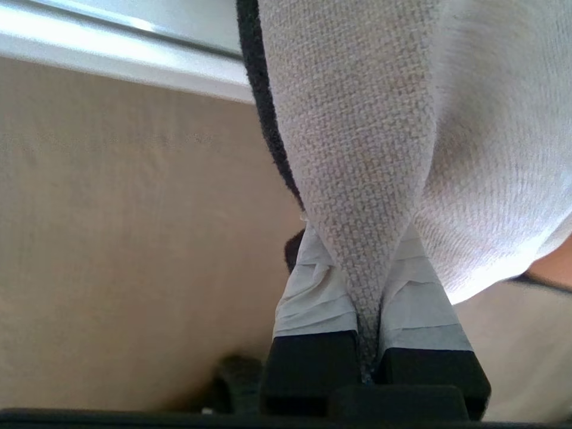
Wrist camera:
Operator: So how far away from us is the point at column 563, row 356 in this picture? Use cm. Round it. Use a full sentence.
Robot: From the lens, the point at column 563, row 356 is about 124 cm away.
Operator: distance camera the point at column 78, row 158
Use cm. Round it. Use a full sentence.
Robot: The z-distance from the camera to the point at column 78, row 158 is 35 cm.
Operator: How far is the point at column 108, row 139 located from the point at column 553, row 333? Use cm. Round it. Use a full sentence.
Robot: In the real scene, the point at column 108, row 139 and the point at column 553, row 333 are separated by 128 cm, point to point.
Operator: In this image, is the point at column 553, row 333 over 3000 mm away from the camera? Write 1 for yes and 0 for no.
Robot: 0
